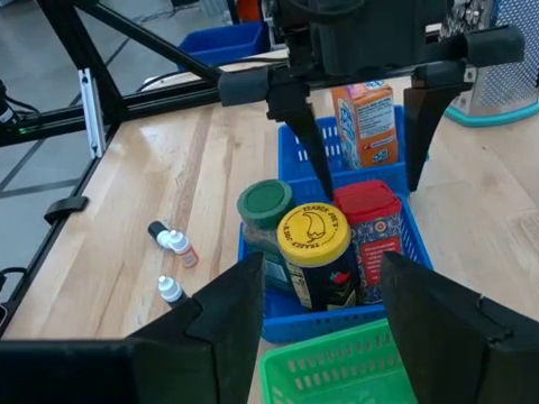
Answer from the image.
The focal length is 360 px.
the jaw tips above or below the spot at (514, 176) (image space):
Below
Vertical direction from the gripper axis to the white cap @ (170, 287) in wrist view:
Down
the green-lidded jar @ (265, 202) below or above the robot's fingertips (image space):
Above
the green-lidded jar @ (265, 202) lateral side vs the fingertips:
Left
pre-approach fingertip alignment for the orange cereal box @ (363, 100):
Right by 5.9 cm; up by 3.0 cm
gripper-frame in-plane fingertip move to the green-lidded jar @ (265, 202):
Left by 2.6 cm; down by 3.8 cm
